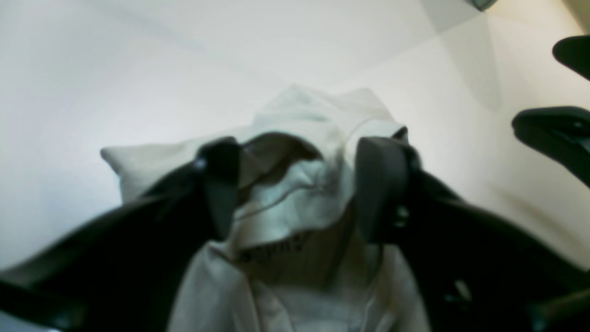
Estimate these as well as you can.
Is the spot at (339,93) farther from the camera than the spot at (36,219)? Write 1 for yes and 0 for no.
Answer:
1
How much more remote from the camera is the spot at (445,17) than the spot at (433,147)? Tell me briefly.
Answer:
About 116mm further away.
which of the spot at (532,165) and the spot at (403,116) does the camera see from farther away
Tell me briefly.
Answer:
The farther one is the spot at (532,165).
